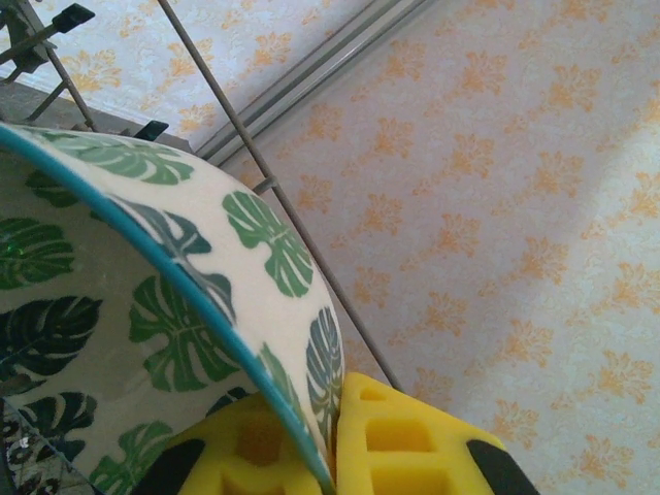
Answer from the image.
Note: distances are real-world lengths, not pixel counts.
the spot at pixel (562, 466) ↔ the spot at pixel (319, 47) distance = 556mm
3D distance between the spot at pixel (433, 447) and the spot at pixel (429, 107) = 470mm
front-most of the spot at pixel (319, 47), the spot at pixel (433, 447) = The spot at pixel (433, 447)
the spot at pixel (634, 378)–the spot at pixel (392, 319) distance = 259mm
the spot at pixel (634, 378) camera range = 415mm
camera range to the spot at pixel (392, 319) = 498mm
